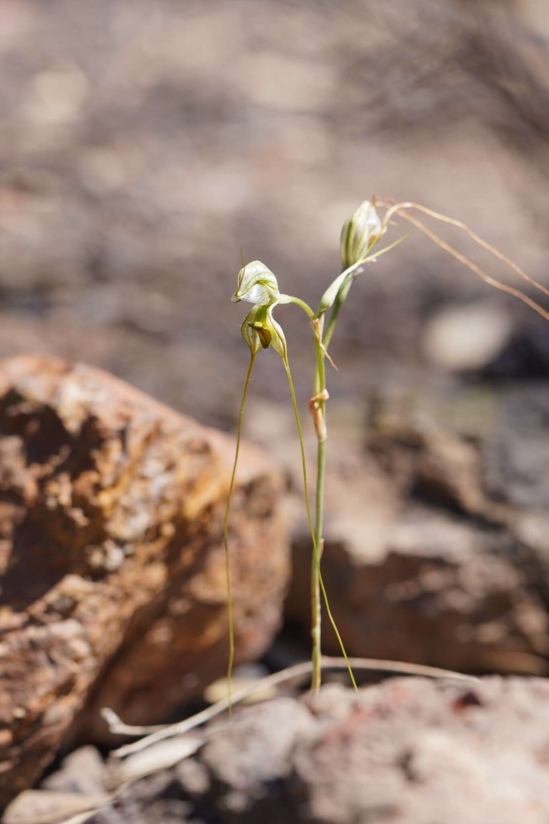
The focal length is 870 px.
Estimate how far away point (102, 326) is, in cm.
44.7
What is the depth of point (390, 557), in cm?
30.4
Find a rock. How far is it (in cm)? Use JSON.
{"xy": [467, 336], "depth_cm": 42.7}
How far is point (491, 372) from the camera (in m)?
0.395
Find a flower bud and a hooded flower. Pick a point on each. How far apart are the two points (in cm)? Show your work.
Flower bud: pixel (359, 234), depth ~ 18.5 cm
Hooded flower: pixel (263, 307), depth ~ 16.5 cm
Offset across the image ~ 2.7 cm
Depth offset = 18.5 - 16.5 = 2.0 cm
Straight-line distance = sqrt(offset across the image**2 + depth offset**2) = sqrt(2.7**2 + 2.0**2) = 3.4 cm
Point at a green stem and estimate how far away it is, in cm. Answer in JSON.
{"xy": [317, 509], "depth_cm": 19.1}
